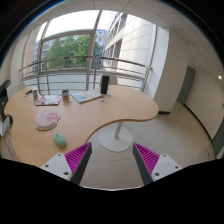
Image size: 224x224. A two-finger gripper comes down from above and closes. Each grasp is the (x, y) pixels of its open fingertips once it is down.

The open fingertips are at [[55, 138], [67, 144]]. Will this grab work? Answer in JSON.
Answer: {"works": false, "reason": "finger_hits_object"}

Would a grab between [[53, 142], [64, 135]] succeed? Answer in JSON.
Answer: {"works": true}

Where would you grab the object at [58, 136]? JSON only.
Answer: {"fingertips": [[55, 144], [65, 137]]}

